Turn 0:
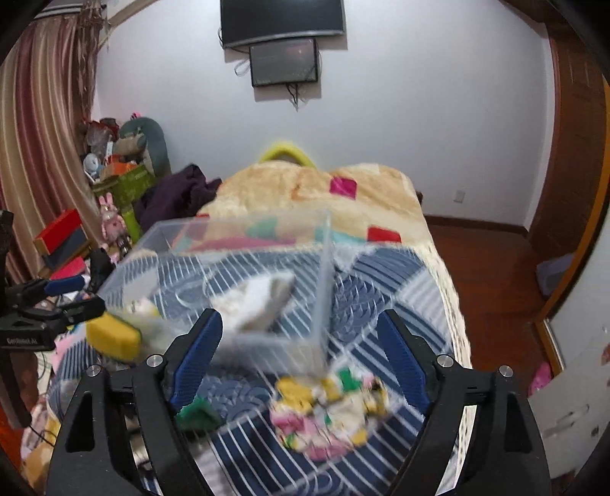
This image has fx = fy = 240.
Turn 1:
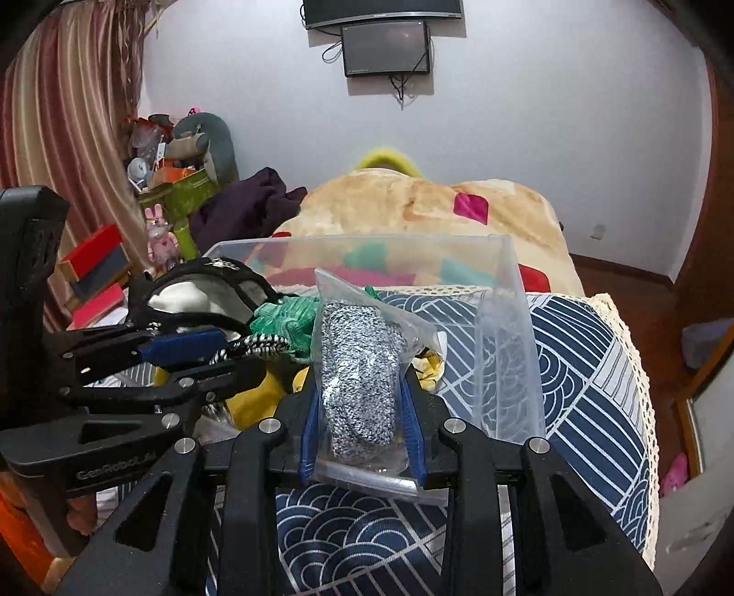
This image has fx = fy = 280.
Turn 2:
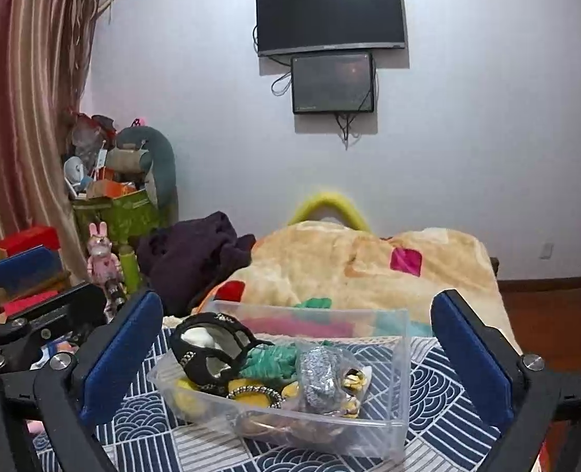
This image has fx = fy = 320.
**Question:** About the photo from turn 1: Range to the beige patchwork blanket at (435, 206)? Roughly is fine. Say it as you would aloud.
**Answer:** Sixty-one centimetres

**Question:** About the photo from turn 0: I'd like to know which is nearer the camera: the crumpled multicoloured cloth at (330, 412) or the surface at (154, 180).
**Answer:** The crumpled multicoloured cloth at (330, 412)

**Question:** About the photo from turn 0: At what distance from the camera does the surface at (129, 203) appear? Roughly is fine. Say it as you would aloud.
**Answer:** One hundred twenty-eight centimetres

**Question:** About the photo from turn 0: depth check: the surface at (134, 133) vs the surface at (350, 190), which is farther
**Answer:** The surface at (134, 133)

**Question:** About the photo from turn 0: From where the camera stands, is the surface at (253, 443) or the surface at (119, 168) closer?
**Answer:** The surface at (253, 443)

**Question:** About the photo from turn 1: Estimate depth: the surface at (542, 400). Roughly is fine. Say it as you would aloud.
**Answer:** Nine centimetres

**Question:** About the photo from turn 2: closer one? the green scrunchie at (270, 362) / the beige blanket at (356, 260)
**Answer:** The green scrunchie

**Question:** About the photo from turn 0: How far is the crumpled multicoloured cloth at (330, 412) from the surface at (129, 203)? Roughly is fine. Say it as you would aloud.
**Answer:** One hundred sixty-nine centimetres

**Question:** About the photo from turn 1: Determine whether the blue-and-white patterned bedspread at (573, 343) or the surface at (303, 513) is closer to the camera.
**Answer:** The surface at (303, 513)

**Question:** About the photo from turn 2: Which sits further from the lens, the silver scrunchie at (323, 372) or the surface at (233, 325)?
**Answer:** The surface at (233, 325)

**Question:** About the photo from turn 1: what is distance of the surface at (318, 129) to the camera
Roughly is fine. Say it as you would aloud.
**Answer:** One hundred thirty centimetres

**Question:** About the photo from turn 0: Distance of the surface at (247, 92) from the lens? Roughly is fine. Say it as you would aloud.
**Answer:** One hundred twenty-three centimetres

